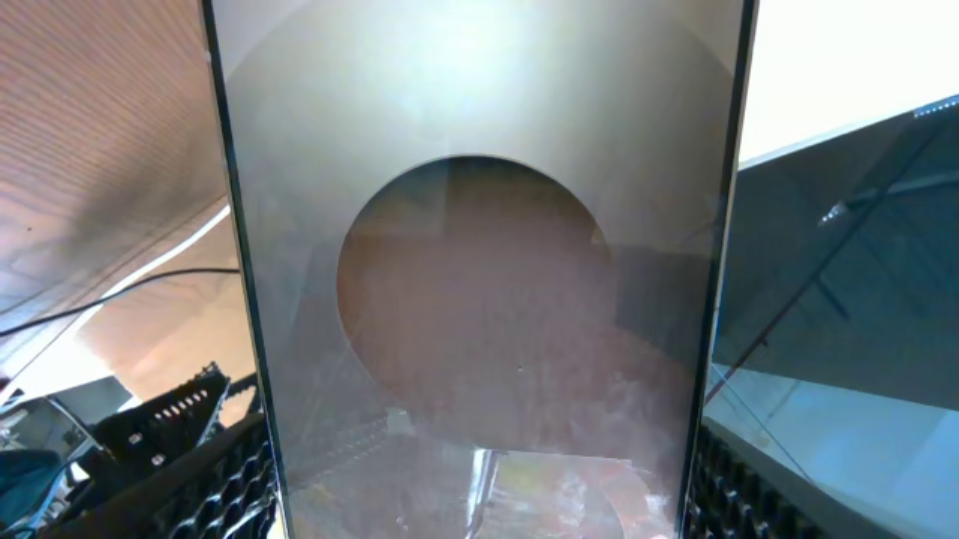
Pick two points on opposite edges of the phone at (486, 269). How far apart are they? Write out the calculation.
Physical size ≈ 7.9 cm
Endpoints: (243, 269), (719, 269)
Size in the image = 719 - 243 = 476 px
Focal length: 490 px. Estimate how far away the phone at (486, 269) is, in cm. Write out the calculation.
Distance = focal length · physical size / size in the image = 490 · 7.9 / 476 = 8.1 cm
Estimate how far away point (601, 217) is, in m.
0.078
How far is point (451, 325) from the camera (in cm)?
8.4
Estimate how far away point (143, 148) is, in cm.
35.4
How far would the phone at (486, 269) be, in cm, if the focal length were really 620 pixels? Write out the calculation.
Distance = focal length · physical size / size in the image = 620 · 7.9 / 476 = 10.3 cm
